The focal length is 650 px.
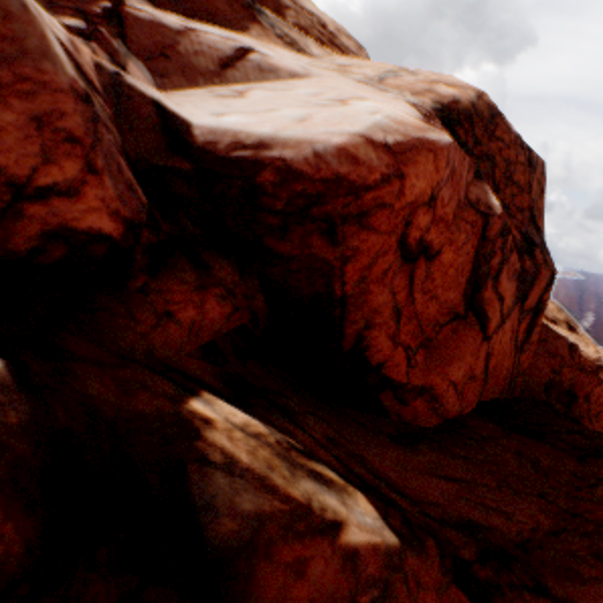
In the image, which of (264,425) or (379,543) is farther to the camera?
(264,425)

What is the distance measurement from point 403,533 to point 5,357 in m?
5.02

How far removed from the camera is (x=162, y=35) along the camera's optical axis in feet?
46.7

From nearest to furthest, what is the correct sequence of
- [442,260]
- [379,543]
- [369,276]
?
[379,543], [369,276], [442,260]

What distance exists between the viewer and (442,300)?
1370 cm

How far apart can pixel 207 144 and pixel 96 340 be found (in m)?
4.23

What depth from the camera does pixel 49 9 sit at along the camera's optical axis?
1221 centimetres

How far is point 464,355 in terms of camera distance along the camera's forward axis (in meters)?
13.7

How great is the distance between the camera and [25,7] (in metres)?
9.43

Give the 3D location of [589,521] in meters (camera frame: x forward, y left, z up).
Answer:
(10.25, -5.05, -3.83)

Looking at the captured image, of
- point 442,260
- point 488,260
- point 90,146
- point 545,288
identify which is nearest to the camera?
point 90,146

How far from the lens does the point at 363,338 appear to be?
11903 mm

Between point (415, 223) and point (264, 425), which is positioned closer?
point (264, 425)

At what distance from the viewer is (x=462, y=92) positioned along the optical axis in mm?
17938

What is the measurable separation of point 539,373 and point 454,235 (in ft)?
31.9

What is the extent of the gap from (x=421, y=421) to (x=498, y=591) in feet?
14.7

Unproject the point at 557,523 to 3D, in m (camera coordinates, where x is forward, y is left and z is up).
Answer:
(10.27, -4.45, -3.84)

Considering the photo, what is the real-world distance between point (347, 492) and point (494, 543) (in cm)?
273

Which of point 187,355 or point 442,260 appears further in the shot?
point 442,260

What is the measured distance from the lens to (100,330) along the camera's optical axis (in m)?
8.76

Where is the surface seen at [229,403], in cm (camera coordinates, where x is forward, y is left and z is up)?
(891, 91, -142)

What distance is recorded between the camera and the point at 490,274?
1493cm

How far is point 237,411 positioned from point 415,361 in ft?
16.5
